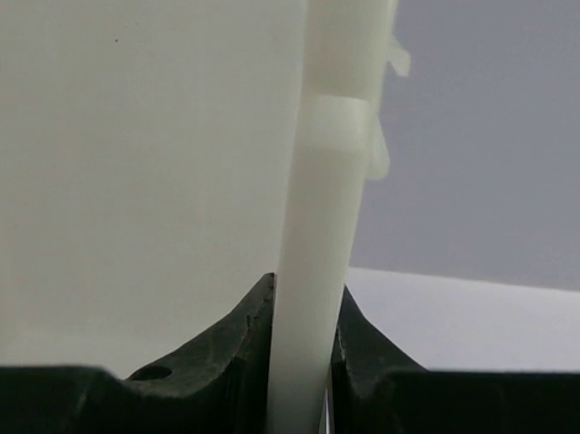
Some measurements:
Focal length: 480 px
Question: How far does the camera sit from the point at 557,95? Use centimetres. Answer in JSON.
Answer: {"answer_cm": 52}

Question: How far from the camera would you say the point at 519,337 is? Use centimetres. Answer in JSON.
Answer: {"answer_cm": 74}

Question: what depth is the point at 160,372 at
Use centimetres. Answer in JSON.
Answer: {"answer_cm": 8}

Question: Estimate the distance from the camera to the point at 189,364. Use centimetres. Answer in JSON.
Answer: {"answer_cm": 8}

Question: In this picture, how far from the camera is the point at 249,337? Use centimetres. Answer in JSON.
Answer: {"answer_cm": 9}

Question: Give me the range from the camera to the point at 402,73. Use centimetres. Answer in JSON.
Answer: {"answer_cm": 52}

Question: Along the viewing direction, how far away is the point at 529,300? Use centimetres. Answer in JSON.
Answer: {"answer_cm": 78}

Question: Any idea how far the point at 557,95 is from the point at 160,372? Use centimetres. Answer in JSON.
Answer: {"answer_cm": 58}

